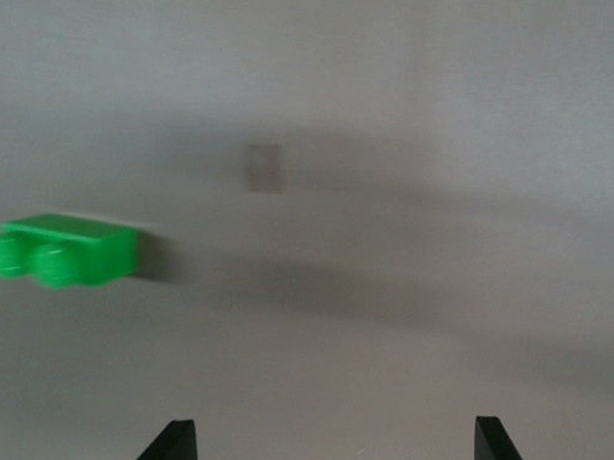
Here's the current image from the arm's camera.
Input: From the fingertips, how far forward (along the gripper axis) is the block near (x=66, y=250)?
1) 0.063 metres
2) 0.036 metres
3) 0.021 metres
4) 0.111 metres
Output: 4
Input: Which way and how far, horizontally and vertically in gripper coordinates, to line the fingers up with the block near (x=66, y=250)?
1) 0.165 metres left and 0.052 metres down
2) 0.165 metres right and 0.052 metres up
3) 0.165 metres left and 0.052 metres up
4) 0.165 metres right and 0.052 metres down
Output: 3
